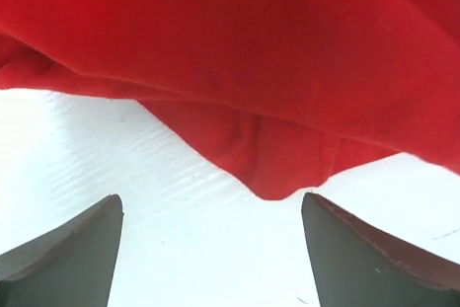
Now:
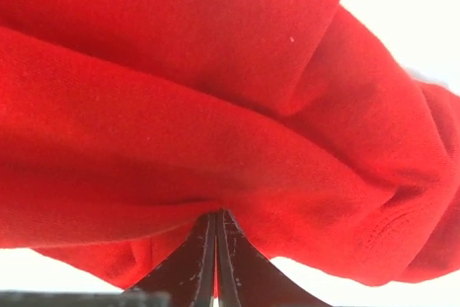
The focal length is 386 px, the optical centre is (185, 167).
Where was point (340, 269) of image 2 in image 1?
[455, 156]
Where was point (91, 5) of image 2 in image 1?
out of view
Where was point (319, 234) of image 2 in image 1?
[435, 114]
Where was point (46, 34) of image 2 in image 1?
out of view
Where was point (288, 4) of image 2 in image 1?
out of view
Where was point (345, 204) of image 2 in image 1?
out of view
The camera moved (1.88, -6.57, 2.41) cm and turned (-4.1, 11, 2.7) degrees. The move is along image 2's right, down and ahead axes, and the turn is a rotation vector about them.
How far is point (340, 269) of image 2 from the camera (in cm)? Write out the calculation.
Match in image 1: (455, 156)
Lens distortion: small
With the camera's turn undone = (455, 156) rotated by (4.1, -11, -2.7) degrees = (356, 121)
Disparity in y = 121 - 269 = -148 px
Pixels from centre = 121 - 167 = -46 px
Depth = (focal length × move down - pixels from centre × move ahead) / disparity = (386 × (-6.57) - (-46) × 2.41) / (-148) = (-2536.02 - (-110.86)) / (-148) = -2425.16 / (-148) = 16.4 cm
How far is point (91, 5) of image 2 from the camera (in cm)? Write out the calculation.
Match in image 1: out of view, so can't triangulate
Estimated depth ≈ 11.5 cm
